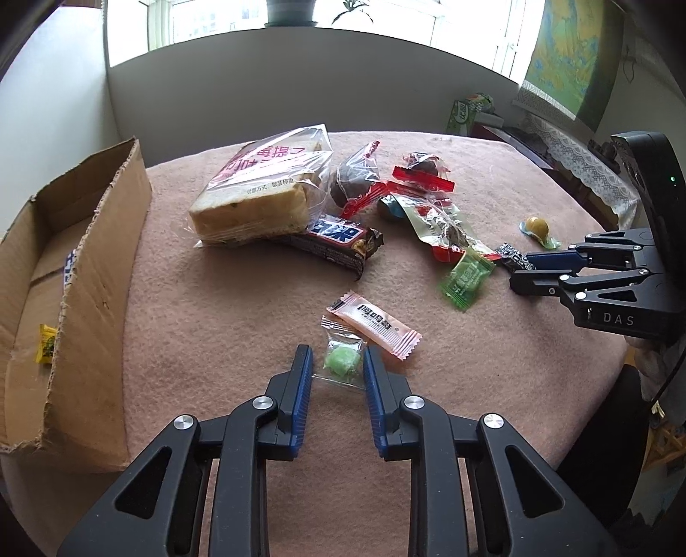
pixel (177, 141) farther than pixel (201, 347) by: 16.9 inches
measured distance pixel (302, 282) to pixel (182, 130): 27.2 inches
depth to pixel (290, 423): 2.9 inches
